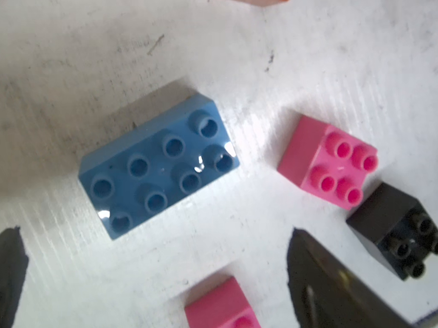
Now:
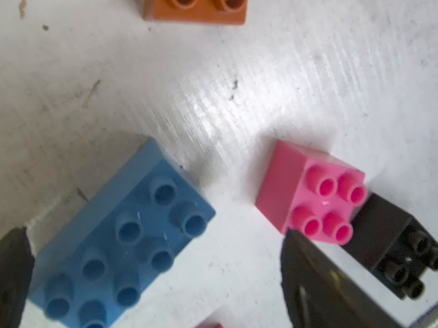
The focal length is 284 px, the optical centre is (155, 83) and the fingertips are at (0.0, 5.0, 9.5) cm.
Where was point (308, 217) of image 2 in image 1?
[324, 174]
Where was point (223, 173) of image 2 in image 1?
[253, 134]
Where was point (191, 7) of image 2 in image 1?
out of view
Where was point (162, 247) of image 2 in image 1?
[194, 172]
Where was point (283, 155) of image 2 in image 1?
[306, 125]
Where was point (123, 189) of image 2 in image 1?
[174, 117]
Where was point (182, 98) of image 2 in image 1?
[226, 62]
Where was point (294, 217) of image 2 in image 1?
[312, 174]
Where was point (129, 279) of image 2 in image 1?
[161, 190]
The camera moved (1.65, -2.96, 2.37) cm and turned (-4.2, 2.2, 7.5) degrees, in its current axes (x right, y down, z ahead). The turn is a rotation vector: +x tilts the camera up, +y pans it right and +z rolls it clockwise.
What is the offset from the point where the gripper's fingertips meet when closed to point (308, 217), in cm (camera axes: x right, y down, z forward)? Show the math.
Same point in image 1: (324, 174)
Lens distortion: small
With the camera's turn undone = (324, 174) rotated by (4.2, -2.2, -7.5) degrees = (315, 129)
Disparity in y = 129 - 217 = -88 px
Pixels from centre = 129 - 83 = 46 px
Depth = (focal length * move down - pixels from centre * move ahead) / disparity = (284 * (-2.96) - 46 * 2.37) / (-88) = (-840.64 - 109.02) / (-88) = -949.66 / (-88) = 10.8 cm
Right of the camera ~ 5.8 cm
Down from the camera ~ 4.8 cm
From the fingertips = (right, down, depth) - fingertips = (5.8, 4.8, 10.8) - (0.0, 5.0, 9.5) = (5.8, -0.2, 1.3) cm
Between the fingers? no
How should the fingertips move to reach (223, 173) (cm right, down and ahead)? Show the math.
Same point in image 1: (253, 134)
Lens distortion: small
With the camera's turn undone = (253, 134) rotated by (4.2, -2.2, -7.5) degrees = (245, 100)
Disparity in y = 100 - 173 = -73 px
Pixels from centre = 100 - 83 = 17 px
Depth = (focal length * move down - pixels from centre * move ahead) / disparity = (284 * (-2.96) - 17 * 2.37) / (-73) = (-840.64 - 40.29) / (-73) = -880.93 / (-73) = 12.1 cm
Right of the camera ~ 2.9 cm
Down from the camera ~ 3.6 cm
From the fingertips = (right, down, depth) - fingertips = (2.9, 3.6, 12.1) - (0.0, 5.0, 9.5) = (2.9, -1.4, 2.6) cm
Between the fingers? no
